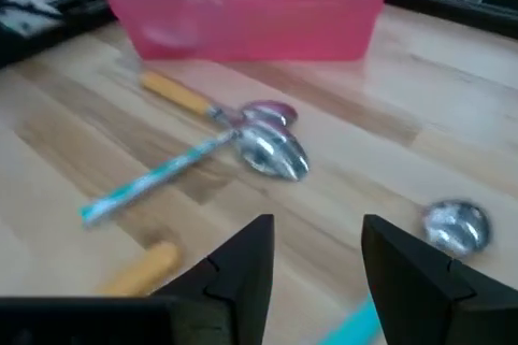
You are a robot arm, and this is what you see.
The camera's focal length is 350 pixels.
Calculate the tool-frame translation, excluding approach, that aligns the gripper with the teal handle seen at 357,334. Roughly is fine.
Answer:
In the tool frame, pointing the fingers straight at the teal handle seen at 357,334 calls for a shift of 2 cm to the right and 8 cm down.
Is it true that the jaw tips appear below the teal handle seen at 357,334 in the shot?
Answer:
Nope.
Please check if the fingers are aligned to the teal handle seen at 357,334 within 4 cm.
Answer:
Nope.
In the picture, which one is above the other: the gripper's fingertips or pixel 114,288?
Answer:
In the picture, the gripper's fingertips are above pixel 114,288.
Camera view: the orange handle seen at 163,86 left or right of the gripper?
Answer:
Looks like left.
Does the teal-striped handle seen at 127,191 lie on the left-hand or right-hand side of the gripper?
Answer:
Easy: left.
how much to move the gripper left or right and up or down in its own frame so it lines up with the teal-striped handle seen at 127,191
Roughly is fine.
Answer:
Go 11 cm to the left and 4 cm down.
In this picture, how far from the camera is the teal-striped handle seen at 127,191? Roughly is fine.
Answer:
Estimated at 22 cm.
